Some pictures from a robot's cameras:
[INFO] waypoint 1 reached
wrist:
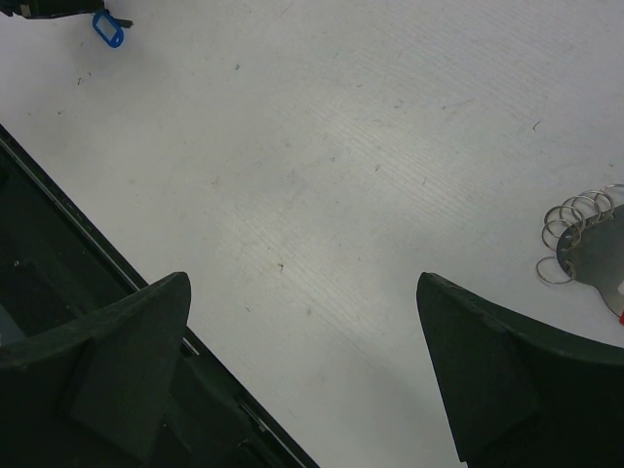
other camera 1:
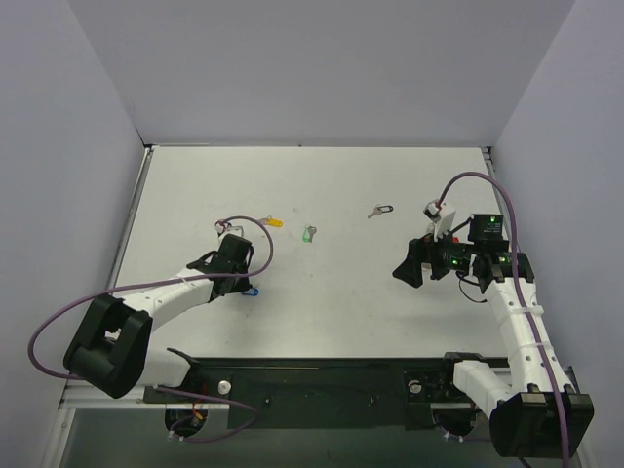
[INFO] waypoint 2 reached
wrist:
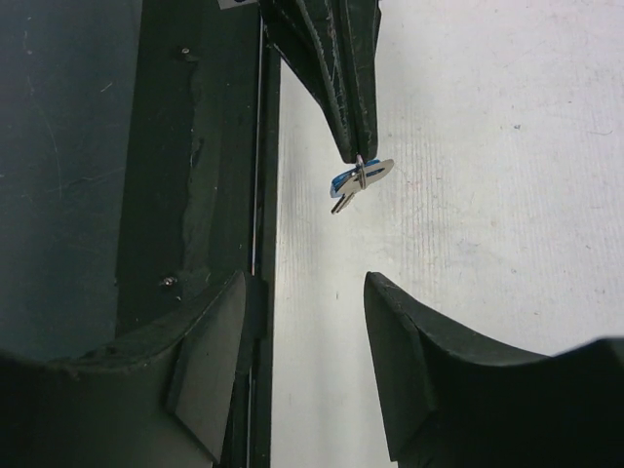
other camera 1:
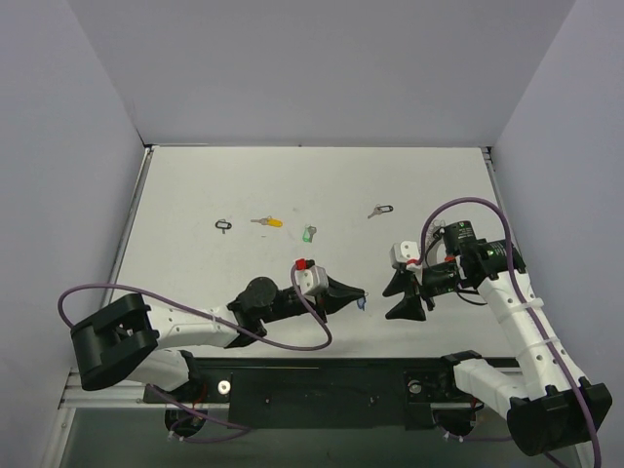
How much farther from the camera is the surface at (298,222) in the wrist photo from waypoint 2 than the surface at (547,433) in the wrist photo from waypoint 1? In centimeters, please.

28.6 centimeters

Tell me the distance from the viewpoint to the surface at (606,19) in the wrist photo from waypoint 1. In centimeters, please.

26.3 centimeters

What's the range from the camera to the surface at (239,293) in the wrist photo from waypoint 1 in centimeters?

34.7 centimeters

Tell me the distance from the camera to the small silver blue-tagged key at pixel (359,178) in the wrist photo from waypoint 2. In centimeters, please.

14.9 centimeters

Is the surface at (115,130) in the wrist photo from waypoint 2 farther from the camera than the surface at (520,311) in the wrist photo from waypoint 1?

Yes

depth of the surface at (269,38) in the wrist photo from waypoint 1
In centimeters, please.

34.7 centimeters

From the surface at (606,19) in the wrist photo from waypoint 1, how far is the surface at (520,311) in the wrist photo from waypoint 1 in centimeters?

21.0 centimeters

